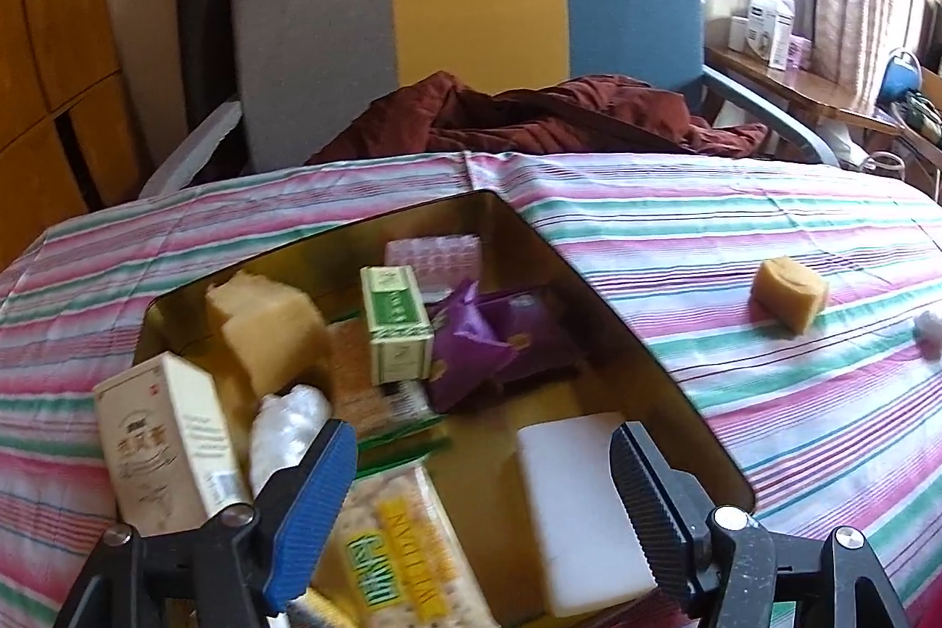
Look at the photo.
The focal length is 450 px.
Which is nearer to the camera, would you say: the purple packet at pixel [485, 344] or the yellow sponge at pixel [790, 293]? the purple packet
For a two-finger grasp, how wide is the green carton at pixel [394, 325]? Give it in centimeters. about 3.3 cm
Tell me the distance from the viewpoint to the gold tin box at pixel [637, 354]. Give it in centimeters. about 21.5 cm
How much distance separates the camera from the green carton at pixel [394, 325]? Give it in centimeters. about 22.9 cm
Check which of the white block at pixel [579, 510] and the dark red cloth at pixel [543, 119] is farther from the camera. the dark red cloth
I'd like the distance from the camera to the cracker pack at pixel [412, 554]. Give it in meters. about 0.164 m
